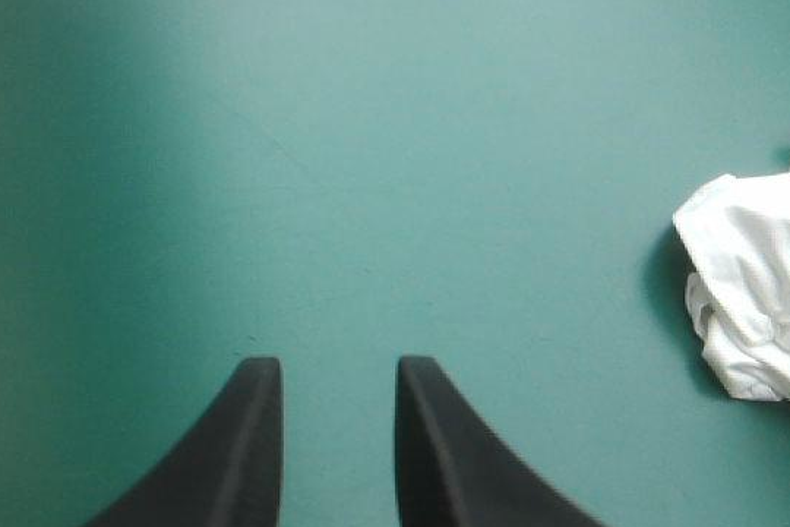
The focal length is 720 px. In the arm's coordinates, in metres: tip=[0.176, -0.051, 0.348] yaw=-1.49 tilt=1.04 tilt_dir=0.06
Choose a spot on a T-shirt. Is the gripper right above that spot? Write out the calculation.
T-shirt: at (754, 283)
Spot straight below the gripper: below the image
Gap right in the image ≈ 0.254 m
Gap up in the image ≈ 0.187 m
Image right, in the arm's axes = (cos(yaw), sin(yaw)) = (cos(-1.49), sin(-1.49)) = (0.081, -0.997)
Image up, in the arm's axes = (-sin(yaw), cos(yaw)) = (0.997, 0.081)
Move = gap right × image right + gap up × image up = 0.254 × (0.081, -0.997) + 0.187 × (0.997, 0.081) = (0.207, -0.238) m
Target = tip + move = (0.176, -0.051) + (0.207, -0.238) = (0.383, -0.289) m
Distance to move = √(0.207² + (-0.238)²) = 0.315 m
Lined up (within 0.02 m)? 0.315 ≥ 0.02, so no
